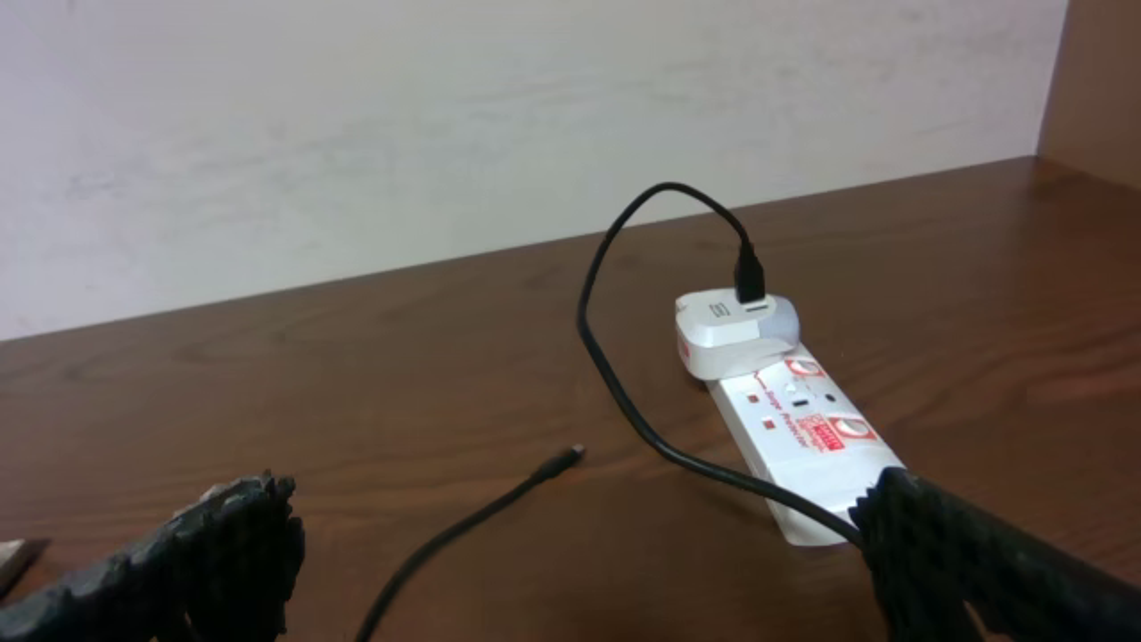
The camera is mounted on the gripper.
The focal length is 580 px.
Query: Tell me if the white plug located at x=735, y=337 is wider than 10 centimeters. Return a boolean.
Result: False
Query: So how far away from us is the white plug located at x=735, y=337 in this picture, in cm?
Result: 33.0 centimeters
